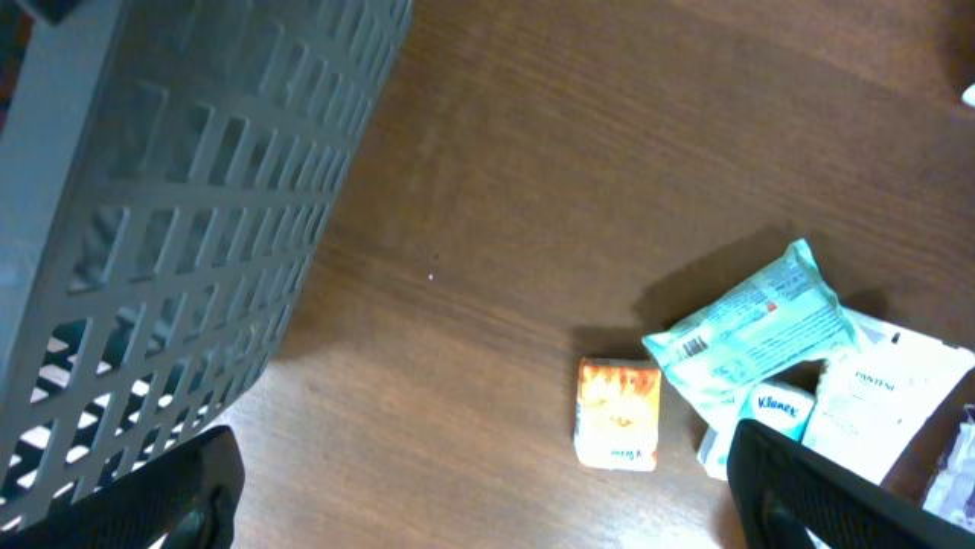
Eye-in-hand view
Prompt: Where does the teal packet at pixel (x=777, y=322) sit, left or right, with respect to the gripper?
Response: right

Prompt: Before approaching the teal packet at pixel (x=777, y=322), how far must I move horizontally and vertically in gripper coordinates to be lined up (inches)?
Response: 7.3 in to the right; 3.7 in down

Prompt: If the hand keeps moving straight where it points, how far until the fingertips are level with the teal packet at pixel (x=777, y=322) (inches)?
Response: around 7.9 in

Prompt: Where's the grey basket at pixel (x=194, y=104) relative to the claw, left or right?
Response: left

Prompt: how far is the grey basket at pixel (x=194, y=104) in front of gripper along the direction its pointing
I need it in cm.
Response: around 9.7 cm

